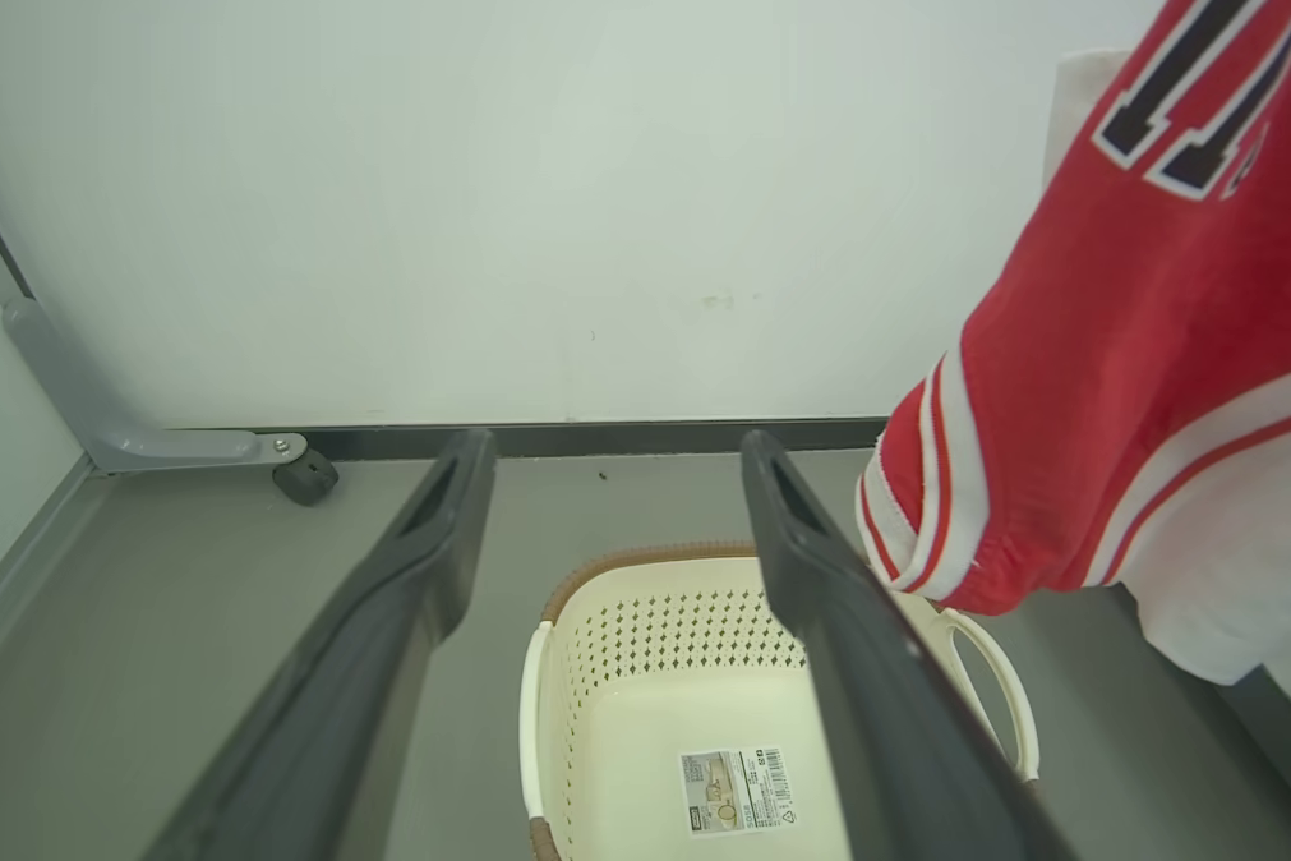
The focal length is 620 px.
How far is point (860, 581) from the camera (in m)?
0.080
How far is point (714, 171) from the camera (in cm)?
53.6
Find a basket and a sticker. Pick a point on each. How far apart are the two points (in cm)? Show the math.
Basket: pixel (674, 760), depth ≈ 47.7 cm
Sticker: pixel (737, 786), depth ≈ 46.7 cm
Offset across the image ≈ 4.9 cm
Depth offset = 47.7 − 46.7 = 1.0 cm
Distance = √(offset across the image² + depth offset²) = √(4.9² + 1.0²) = 5.0 cm
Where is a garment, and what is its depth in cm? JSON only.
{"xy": [1162, 415], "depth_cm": 17.1}
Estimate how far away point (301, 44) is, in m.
0.450
